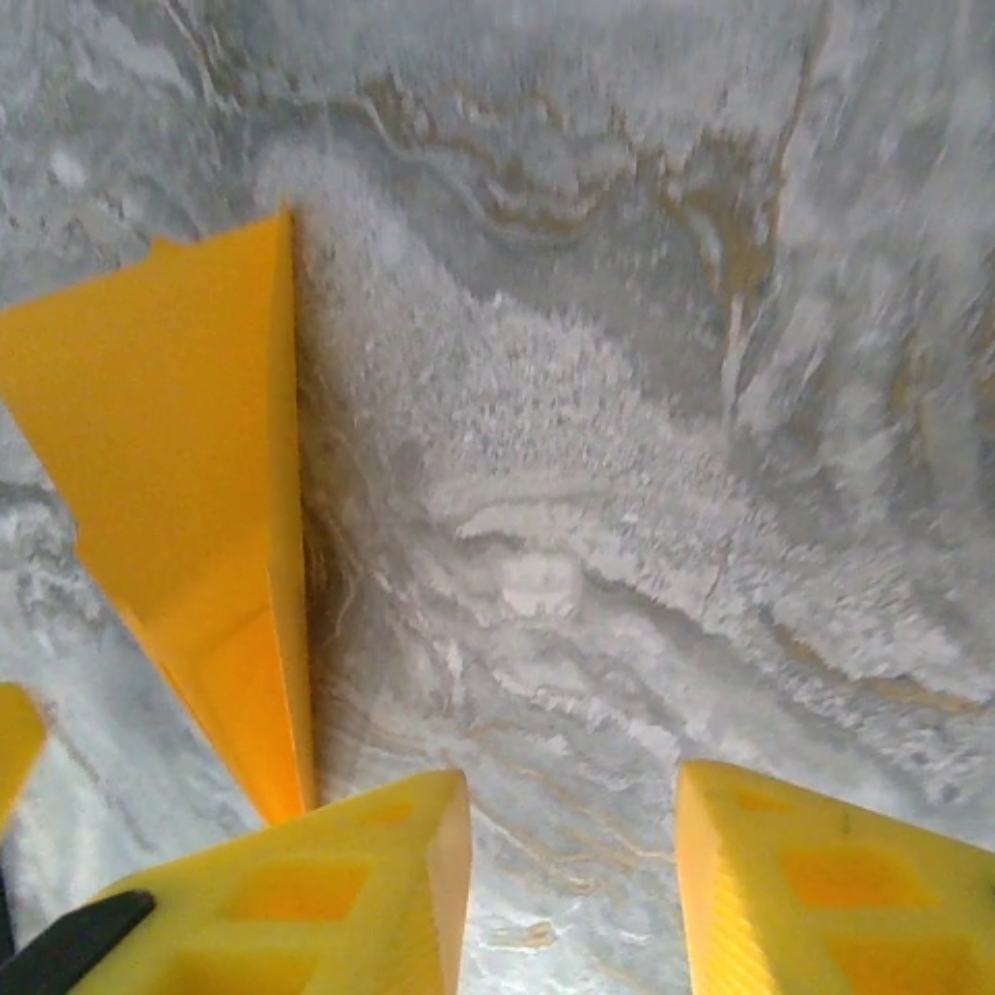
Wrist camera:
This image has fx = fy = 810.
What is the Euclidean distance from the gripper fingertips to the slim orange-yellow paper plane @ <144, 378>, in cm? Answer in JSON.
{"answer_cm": 18.3}
